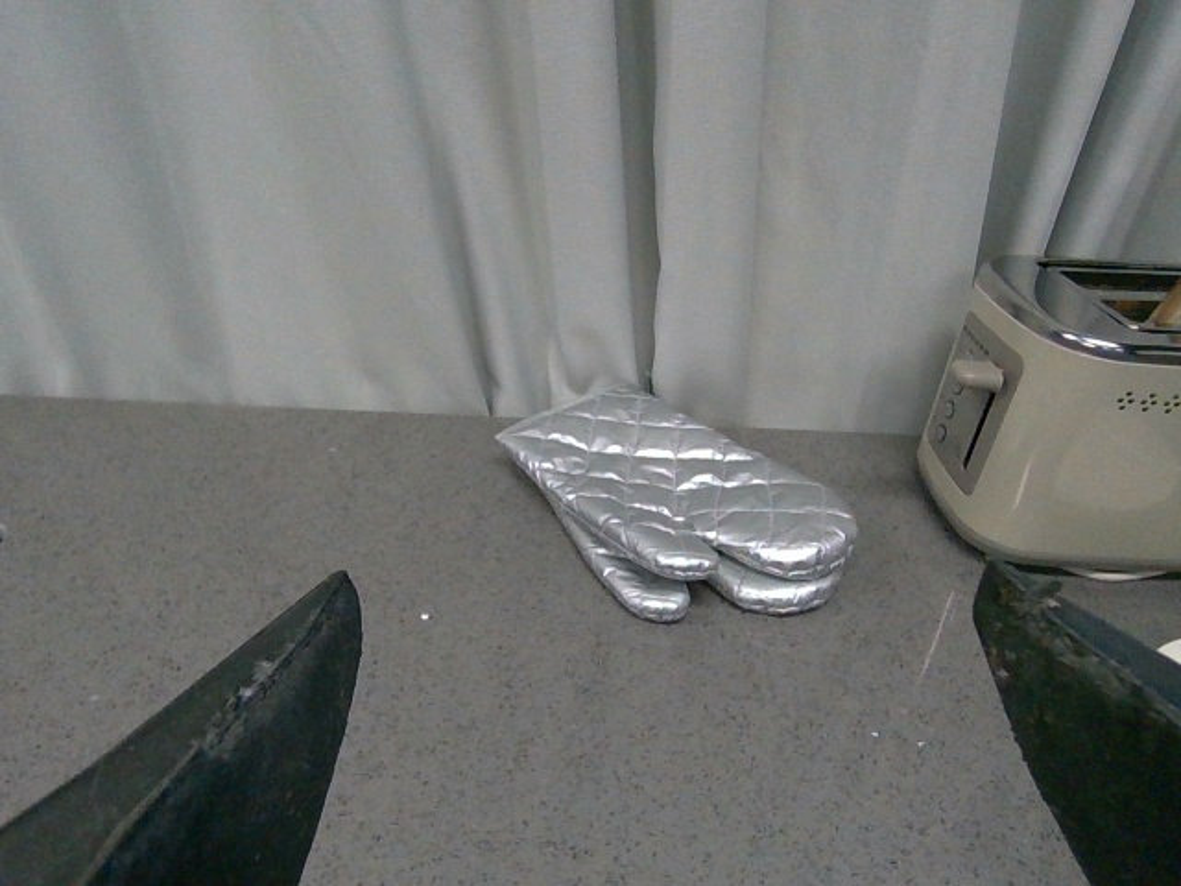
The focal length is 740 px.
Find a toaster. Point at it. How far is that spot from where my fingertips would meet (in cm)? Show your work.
Where the fingertips would meet: at (664, 587), depth ≈ 10.2 cm
Toaster: at (1052, 434), depth ≈ 47.7 cm
Ahead = object depth − fingertip depth = 47.7 − 10.2 = 37.5 cm
Right of the fingertips ≈ 29.2 cm
Down from the fingertips ≈ -3.1 cm
Straight-line distance = √(ahead² + right² + down²) = √(37.5² + 29.2² + (-3.1)²) = 47.6 cm
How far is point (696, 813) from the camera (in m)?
0.376
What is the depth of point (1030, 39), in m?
0.530
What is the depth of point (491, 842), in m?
0.360
